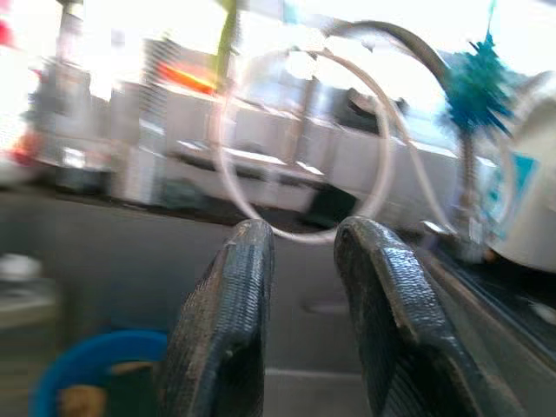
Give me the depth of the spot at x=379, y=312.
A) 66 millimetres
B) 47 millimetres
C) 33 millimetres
A)
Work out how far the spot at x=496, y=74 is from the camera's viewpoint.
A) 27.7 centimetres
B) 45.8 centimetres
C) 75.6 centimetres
A)
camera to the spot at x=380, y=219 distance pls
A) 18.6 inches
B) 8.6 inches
A)
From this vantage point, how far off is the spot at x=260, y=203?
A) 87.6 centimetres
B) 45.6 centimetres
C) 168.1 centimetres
B)
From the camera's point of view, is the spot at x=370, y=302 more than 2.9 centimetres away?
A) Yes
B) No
A)
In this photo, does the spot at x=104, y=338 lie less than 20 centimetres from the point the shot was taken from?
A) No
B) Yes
A)
